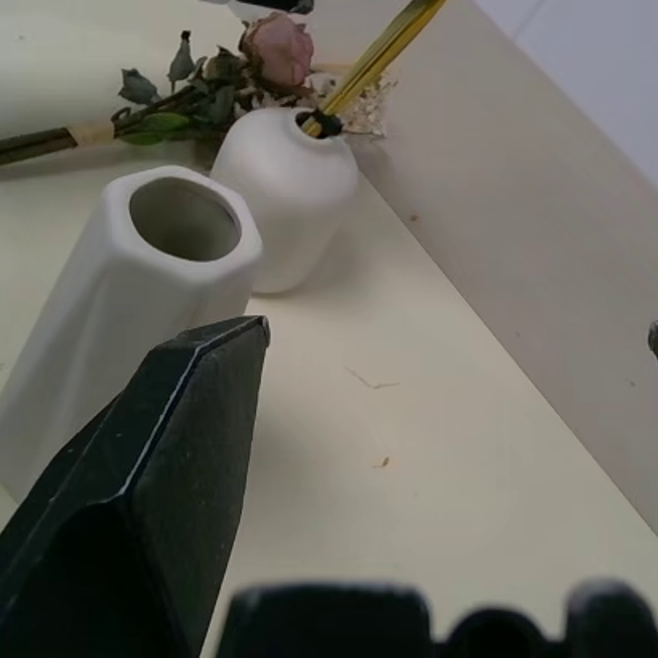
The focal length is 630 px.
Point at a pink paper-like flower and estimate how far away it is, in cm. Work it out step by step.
Position in the image: (279, 42)
Opposite edges: (260, 21), (303, 79)
Size in pixels = √((303 − 260)² + (79 − 21)²) = 72 px
Real size ≈ 4.3 cm
Depth = focal length × real size ÷ size in pixels = 630 × 4.3 ÷ 72 = 37.6 cm
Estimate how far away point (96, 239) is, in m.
0.17
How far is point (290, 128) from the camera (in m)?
0.33
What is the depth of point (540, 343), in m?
0.47
